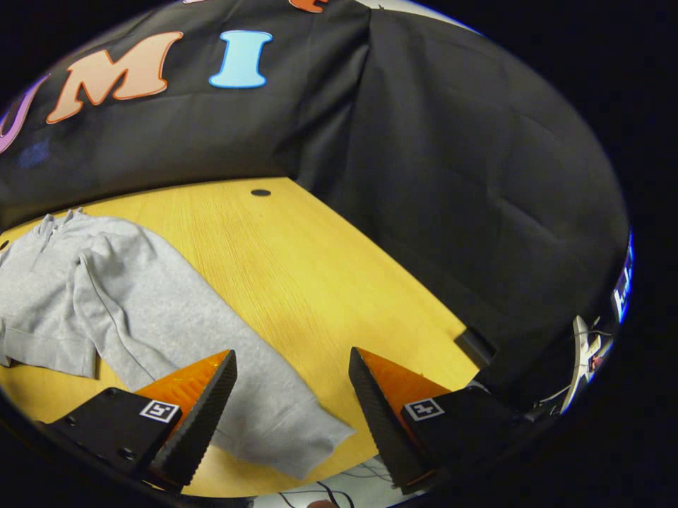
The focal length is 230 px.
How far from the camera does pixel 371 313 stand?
1.023 ft

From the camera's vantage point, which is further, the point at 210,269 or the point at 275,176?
the point at 275,176

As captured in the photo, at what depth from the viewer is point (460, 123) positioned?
49.8cm

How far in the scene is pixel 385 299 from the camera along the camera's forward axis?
34.4cm

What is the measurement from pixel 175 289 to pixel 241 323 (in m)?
0.11

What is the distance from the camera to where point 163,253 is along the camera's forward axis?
0.880ft

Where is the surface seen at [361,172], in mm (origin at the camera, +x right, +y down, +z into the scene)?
(95, -340, 794)

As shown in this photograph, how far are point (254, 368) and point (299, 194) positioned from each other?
1.848 ft

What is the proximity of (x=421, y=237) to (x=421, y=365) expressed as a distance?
56.2 cm

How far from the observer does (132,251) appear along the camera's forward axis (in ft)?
0.74

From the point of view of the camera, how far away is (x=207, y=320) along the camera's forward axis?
21.3 cm

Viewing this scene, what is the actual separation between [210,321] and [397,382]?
211mm

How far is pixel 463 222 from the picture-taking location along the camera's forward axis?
62.4cm

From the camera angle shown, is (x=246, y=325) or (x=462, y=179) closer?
(x=246, y=325)

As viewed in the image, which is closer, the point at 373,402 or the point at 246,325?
the point at 373,402

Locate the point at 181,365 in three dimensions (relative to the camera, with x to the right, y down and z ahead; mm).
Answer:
(-148, 127, 157)

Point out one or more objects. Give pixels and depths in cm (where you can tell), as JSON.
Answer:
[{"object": "yellow wooden table", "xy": [322, 268], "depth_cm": 37.2}, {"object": "grey zip-neck garment", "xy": [46, 296]}]

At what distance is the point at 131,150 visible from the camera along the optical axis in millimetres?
347
